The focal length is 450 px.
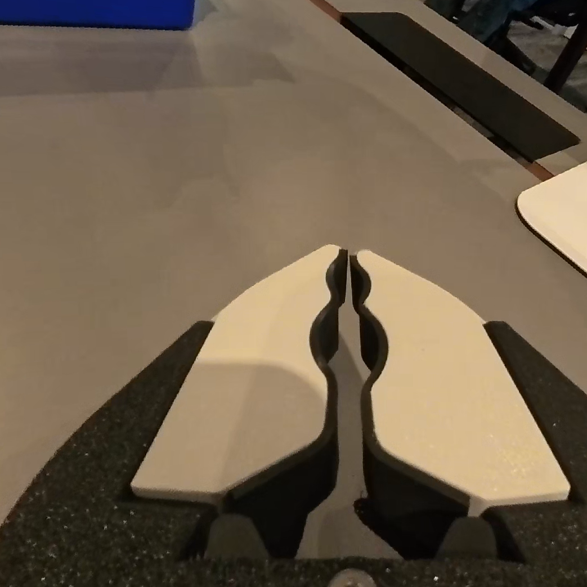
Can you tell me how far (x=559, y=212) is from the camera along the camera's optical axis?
29.5cm

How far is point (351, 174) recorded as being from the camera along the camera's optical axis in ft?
0.922

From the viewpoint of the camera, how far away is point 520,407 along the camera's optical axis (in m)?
0.071

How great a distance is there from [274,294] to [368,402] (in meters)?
0.038

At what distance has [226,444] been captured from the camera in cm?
7.2

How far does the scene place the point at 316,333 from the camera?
0.305ft

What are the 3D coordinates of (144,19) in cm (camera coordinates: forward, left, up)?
(33.6, 10.1, 19.6)

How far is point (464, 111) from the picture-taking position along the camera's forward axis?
378mm

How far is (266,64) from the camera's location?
35.0cm

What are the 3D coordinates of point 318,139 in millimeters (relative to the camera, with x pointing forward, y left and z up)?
(298, -20, 103)

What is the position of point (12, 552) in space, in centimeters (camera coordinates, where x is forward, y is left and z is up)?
(6.2, 3.4, -3.2)

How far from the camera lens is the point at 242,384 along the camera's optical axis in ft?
0.269

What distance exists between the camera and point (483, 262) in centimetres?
25.2
